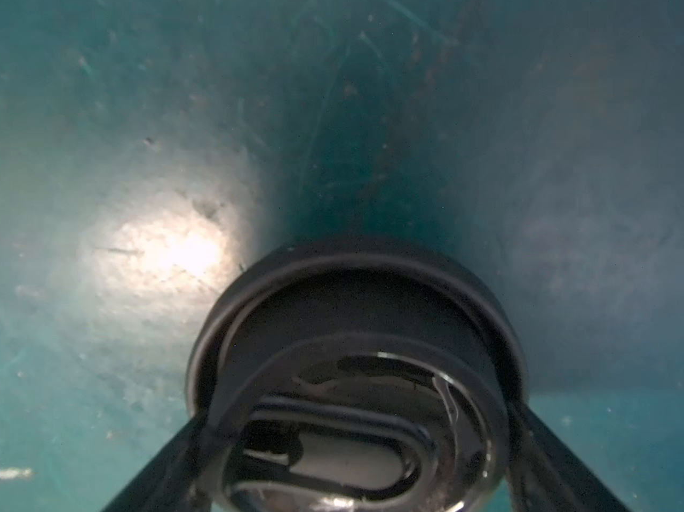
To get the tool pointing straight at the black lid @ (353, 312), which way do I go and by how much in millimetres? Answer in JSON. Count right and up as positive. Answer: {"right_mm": 0, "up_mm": 41}
